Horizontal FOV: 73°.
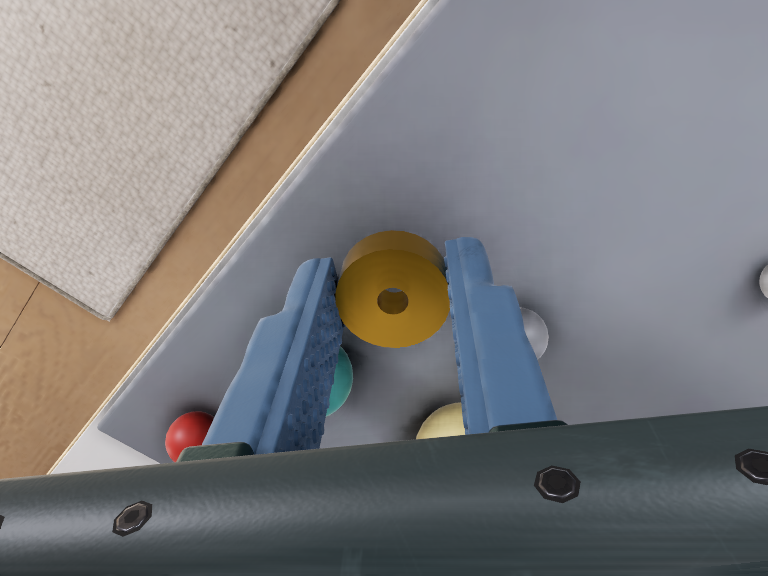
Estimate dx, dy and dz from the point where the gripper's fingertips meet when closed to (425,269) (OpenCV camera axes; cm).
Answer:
(0.8, -0.2, -1.5)

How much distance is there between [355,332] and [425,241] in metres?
0.033

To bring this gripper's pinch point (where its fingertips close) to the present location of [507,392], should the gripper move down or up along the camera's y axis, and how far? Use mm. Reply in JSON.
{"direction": "down", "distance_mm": 21}

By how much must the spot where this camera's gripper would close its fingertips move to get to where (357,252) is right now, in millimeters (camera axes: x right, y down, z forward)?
(-10, -7, -11)

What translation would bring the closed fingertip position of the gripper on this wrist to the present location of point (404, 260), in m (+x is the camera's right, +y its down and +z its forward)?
(0.003, -0.004, -0.016)

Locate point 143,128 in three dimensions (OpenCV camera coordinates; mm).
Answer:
(-384, -255, 827)

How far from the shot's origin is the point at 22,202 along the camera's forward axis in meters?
0.902

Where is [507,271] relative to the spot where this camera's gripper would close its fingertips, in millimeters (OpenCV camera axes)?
(39, -3, 21)

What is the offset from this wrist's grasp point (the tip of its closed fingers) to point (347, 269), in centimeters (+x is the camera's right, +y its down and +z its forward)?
(-1.3, -0.2, -1.4)

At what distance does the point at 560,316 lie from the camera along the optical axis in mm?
181

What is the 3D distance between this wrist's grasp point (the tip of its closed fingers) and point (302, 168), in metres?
0.049

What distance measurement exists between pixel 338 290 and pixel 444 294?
1.14 inches

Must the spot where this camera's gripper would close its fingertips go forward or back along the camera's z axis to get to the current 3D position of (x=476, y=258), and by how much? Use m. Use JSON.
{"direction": "back", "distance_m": 0.021}

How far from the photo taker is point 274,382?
10.2 cm

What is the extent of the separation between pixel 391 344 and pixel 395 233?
0.106 feet

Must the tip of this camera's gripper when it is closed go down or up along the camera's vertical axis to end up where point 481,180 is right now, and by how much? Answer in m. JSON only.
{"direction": "up", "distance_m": 0.030}

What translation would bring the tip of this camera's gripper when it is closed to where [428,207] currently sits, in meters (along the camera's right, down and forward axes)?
(0.011, -0.022, 0.011)

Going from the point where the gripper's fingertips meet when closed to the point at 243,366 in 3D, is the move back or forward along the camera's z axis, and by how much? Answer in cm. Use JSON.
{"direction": "back", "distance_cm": 4.3}

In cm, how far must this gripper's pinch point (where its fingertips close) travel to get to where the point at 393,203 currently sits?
2.6

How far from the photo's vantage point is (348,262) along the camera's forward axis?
5.57 inches
